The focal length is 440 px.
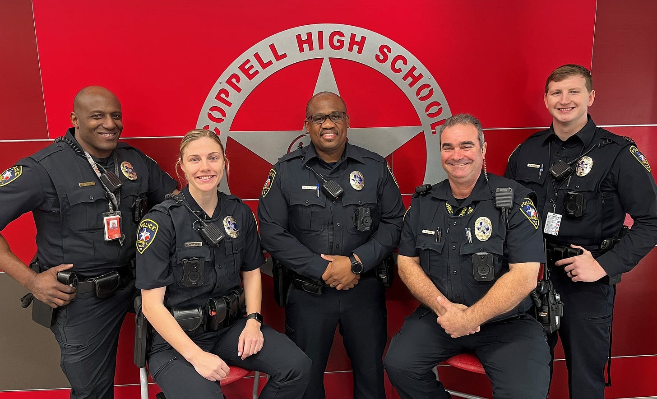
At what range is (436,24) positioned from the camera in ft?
9.30

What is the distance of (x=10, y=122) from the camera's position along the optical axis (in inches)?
108

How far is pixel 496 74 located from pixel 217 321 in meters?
2.33

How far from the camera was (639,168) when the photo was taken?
2.36 meters

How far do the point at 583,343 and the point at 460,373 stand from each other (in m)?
0.98

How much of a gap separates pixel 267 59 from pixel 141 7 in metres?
0.82

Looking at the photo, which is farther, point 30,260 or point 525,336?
point 30,260

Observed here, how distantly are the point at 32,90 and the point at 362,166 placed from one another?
2.11 meters

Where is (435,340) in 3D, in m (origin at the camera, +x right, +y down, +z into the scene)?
(0.56, 0.73, 2.27)

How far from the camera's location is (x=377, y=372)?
8.38 feet

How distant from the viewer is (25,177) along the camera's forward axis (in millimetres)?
2217

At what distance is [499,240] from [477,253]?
0.13 m

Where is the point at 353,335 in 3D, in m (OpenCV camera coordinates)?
(0.14, 0.79, 2.54)

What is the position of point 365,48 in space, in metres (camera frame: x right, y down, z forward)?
(0.24, -0.98, 2.81)

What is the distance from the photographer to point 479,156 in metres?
2.27

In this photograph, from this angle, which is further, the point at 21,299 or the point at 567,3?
the point at 567,3

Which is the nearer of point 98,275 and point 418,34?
point 98,275

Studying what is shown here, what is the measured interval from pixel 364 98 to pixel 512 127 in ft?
3.43

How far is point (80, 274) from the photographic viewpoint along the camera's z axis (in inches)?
93.0

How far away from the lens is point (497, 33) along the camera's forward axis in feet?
9.42

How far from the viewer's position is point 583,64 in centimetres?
294
